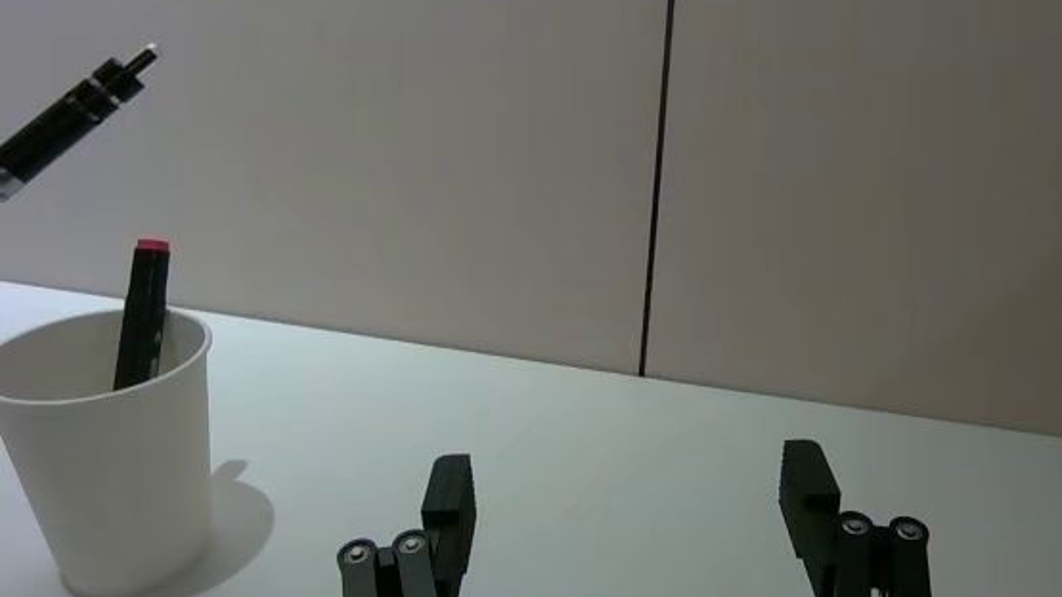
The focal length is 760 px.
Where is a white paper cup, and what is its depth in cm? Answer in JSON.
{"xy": [111, 464], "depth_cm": 31.5}
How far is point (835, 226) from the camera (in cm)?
48.9
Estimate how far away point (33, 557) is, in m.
0.371
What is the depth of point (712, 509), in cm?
42.9
